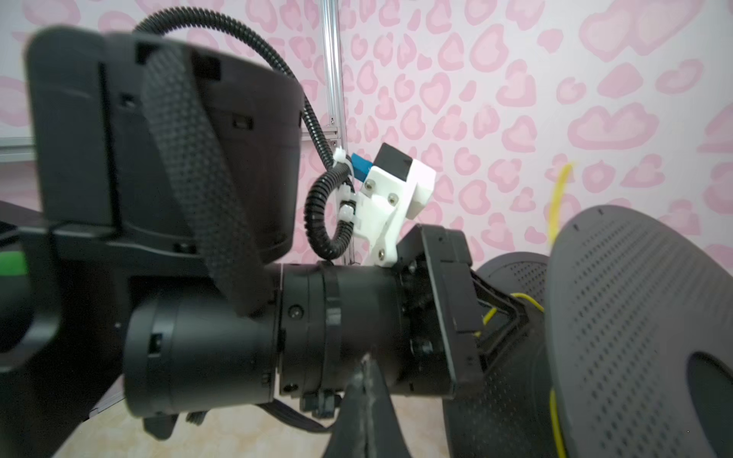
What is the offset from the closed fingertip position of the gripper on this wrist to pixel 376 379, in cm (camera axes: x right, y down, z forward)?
(0.5, -0.6, -1.3)

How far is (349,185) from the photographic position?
0.537 feet

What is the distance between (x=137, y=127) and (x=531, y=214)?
58.1 centimetres

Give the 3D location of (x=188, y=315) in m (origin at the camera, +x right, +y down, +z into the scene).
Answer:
(-0.061, 0.027, 0.088)

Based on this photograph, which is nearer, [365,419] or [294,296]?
[365,419]

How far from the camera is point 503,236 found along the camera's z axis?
54.4cm

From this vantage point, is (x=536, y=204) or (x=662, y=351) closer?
(x=662, y=351)

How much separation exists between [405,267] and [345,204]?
56mm

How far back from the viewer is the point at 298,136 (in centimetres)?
8.9

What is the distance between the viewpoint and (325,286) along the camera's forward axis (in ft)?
0.362

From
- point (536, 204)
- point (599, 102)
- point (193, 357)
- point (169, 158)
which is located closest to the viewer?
point (169, 158)

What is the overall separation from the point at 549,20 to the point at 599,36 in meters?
0.076

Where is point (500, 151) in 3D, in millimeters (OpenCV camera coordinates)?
(271, -148, 512)

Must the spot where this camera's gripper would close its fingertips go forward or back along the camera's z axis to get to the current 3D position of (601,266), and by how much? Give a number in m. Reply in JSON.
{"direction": "forward", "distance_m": 0.018}

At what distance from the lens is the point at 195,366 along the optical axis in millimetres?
86

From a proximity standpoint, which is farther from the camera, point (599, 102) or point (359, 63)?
point (359, 63)

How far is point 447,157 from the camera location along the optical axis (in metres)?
0.585

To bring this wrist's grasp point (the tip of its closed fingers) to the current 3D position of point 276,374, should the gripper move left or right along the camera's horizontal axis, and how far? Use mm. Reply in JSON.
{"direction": "left", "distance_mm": 31}

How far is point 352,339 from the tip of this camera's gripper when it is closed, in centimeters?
1.4

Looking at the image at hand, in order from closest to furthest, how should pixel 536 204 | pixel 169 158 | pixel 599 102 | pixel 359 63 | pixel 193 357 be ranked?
pixel 169 158 < pixel 193 357 < pixel 599 102 < pixel 536 204 < pixel 359 63

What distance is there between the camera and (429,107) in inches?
23.07

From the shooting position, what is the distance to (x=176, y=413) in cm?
9.1

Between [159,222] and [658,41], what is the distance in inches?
23.27

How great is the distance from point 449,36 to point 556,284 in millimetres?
585

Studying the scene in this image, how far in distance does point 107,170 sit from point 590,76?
580mm

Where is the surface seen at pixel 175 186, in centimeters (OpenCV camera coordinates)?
(-5.0, -1.1, 6.7)

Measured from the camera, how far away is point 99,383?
0.094 m
